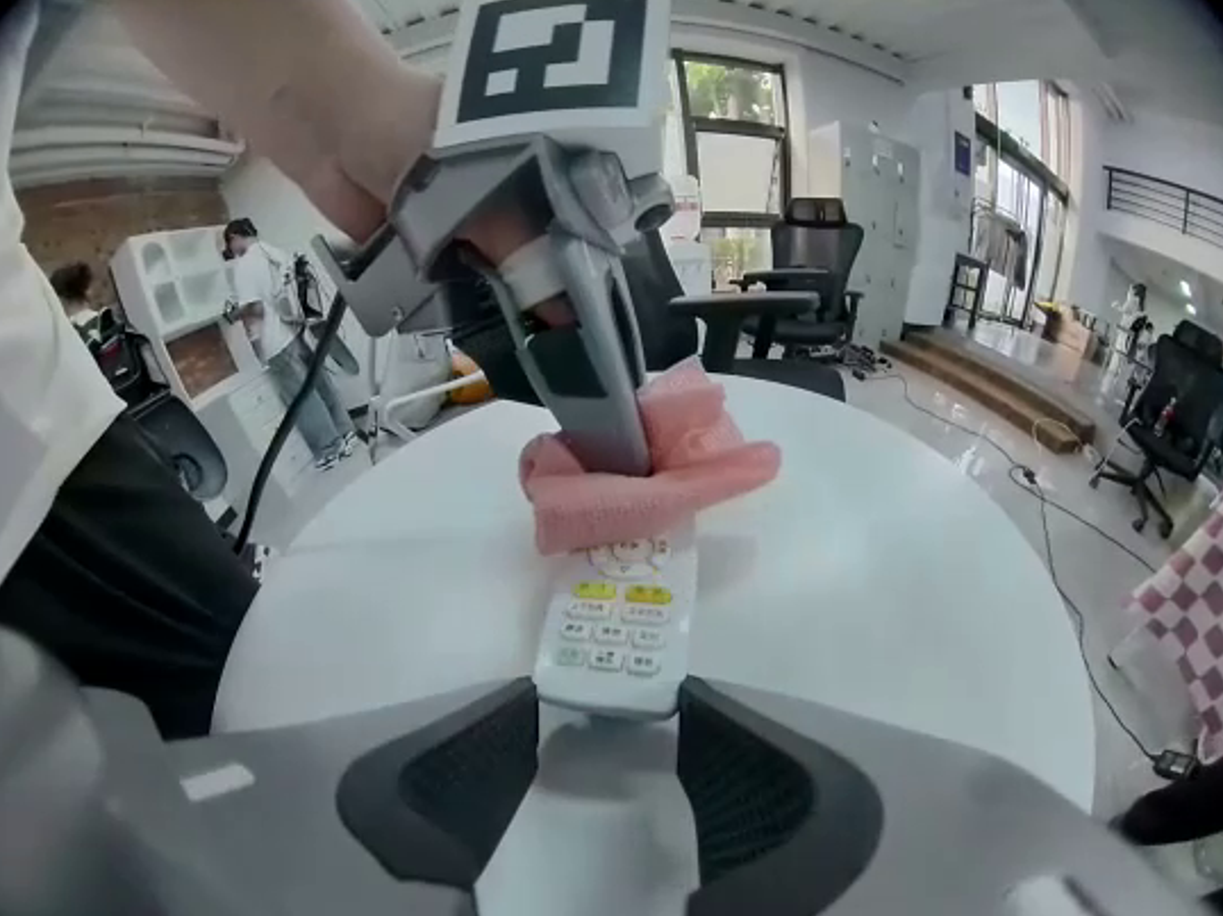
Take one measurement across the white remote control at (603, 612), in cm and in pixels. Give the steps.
Physical span ≈ 4.8 cm
Edge pixels: (549, 605), (690, 625)
Apparent span = √((690 − 549)² + (625 − 605)²) = 142 px
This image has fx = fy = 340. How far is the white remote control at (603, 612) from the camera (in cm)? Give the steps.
Distance from the camera = focal length × physical span ÷ apparent span = 340 × 4.8 ÷ 142 = 11.5 cm
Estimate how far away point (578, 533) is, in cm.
13.4
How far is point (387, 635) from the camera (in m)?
0.16
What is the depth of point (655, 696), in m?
0.10
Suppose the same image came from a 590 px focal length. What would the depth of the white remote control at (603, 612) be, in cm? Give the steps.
Distance from the camera = focal length × physical span ÷ apparent span = 590 × 4.8 ÷ 142 = 19.9 cm
